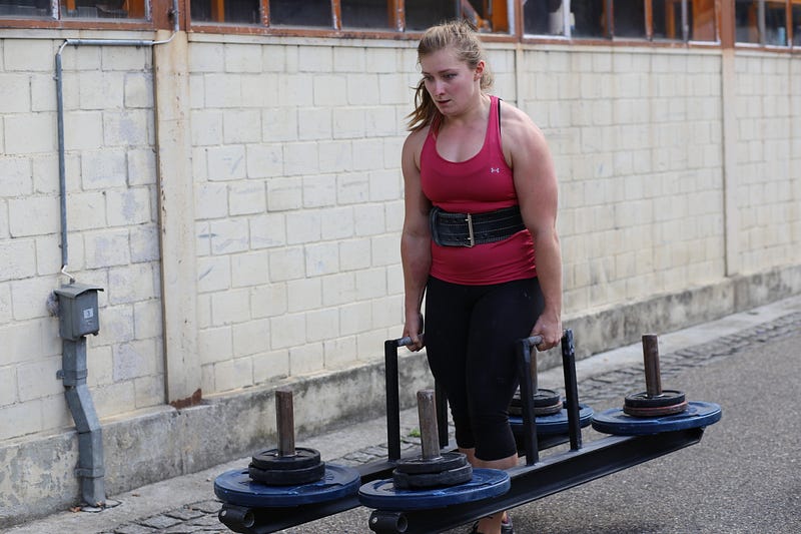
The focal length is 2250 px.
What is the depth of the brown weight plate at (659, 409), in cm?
956.1
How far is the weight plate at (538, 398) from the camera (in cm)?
1028.3
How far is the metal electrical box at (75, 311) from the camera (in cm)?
1074.3
